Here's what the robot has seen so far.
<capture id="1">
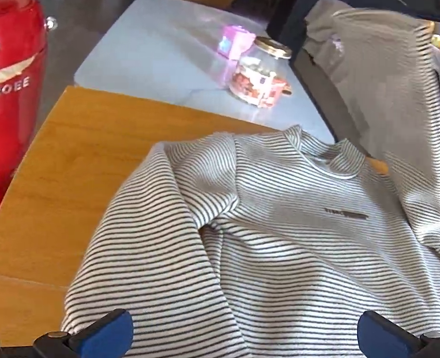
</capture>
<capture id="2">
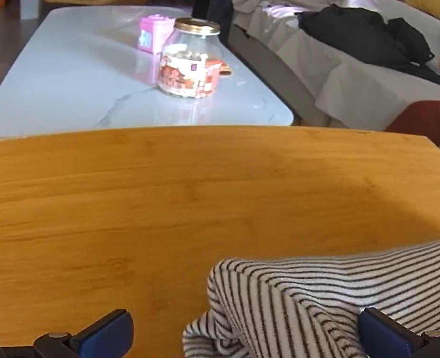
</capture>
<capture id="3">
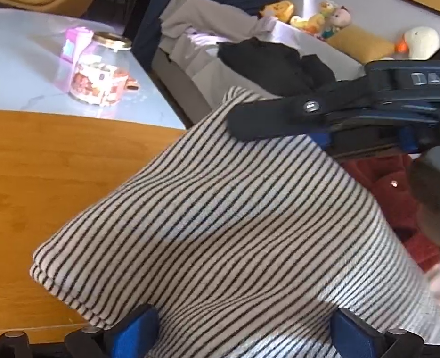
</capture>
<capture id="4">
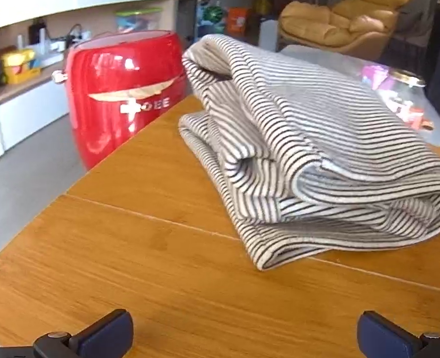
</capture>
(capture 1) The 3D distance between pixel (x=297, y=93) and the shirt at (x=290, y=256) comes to 78.3 cm.
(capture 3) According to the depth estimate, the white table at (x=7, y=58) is 76.1 cm from the camera.
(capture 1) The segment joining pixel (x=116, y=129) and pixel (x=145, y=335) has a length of 23.1 cm.
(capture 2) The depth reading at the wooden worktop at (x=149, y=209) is 23.4 cm.
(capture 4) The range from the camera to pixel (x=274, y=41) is 336.8 cm.
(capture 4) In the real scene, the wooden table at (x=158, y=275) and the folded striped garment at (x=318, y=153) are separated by 10.7 cm, point to point.
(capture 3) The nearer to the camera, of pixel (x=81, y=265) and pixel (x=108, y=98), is pixel (x=81, y=265).
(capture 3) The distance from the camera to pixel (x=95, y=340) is 9.2 cm.
